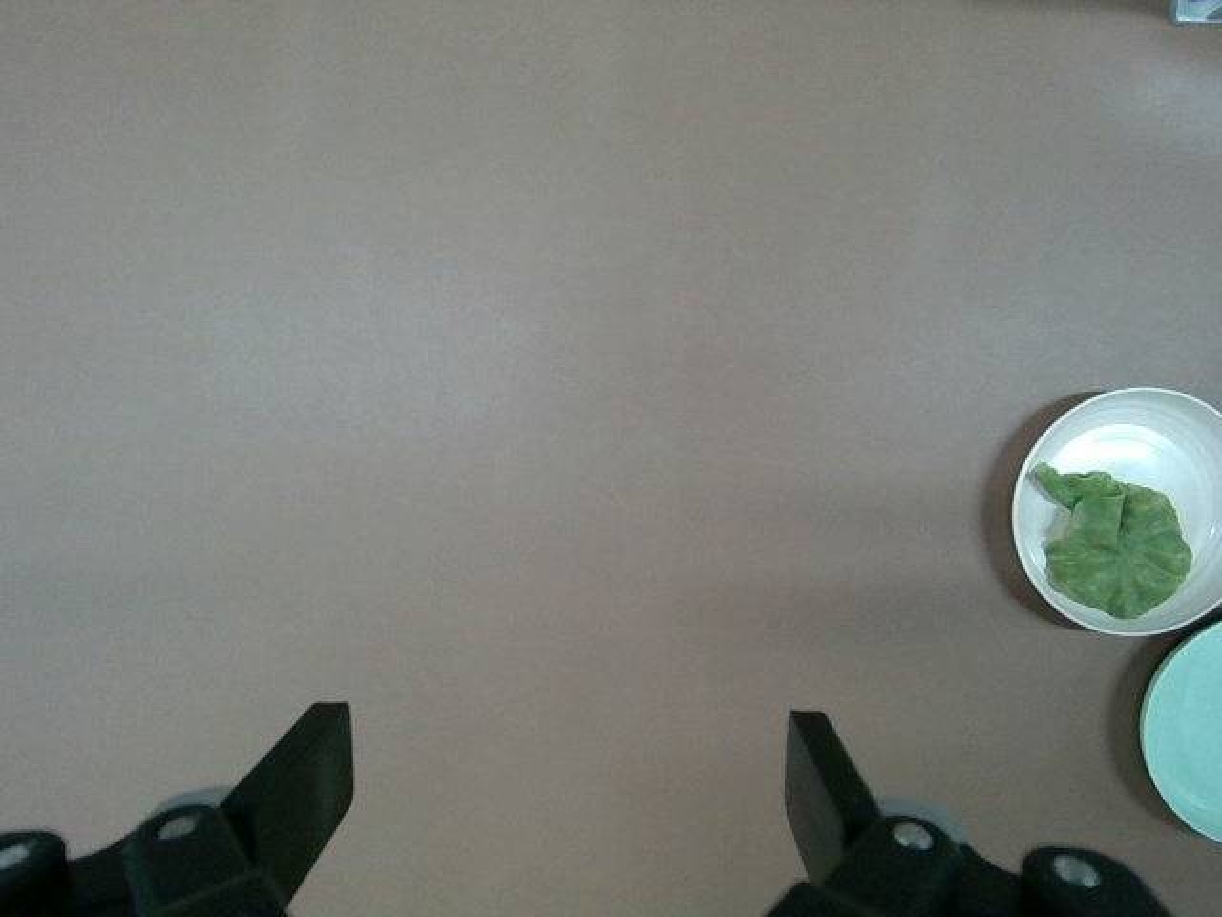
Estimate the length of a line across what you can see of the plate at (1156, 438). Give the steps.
Real size ≈ 19.4 cm
Opposite edges: (1116, 390), (1116, 633)
Size in the image = 633 - 390 = 243 px
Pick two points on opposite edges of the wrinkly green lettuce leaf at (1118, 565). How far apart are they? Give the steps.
Real size ≈ 11.9 cm
Opposite edges: (1106, 473), (1126, 618)
Size in the image = √((1126 - 1106)² + (618 - 473)²) = 146 px
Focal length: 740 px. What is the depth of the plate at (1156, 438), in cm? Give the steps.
Depth = focal length × real size / size in the image = 740 × 19.4 / 243 = 59.1 cm
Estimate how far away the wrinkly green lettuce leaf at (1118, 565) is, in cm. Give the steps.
Depth = focal length × real size / size in the image = 740 × 11.9 / 146 = 60.3 cm
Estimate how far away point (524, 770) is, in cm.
62.3
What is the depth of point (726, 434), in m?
0.604
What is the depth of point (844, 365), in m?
0.599
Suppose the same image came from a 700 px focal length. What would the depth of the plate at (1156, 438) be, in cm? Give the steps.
Depth = focal length × real size / size in the image = 700 × 19.4 / 243 = 55.9 cm
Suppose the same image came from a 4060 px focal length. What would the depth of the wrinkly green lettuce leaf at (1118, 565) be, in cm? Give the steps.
Depth = focal length × real size / size in the image = 4060 × 11.9 / 146 = 330.9 cm
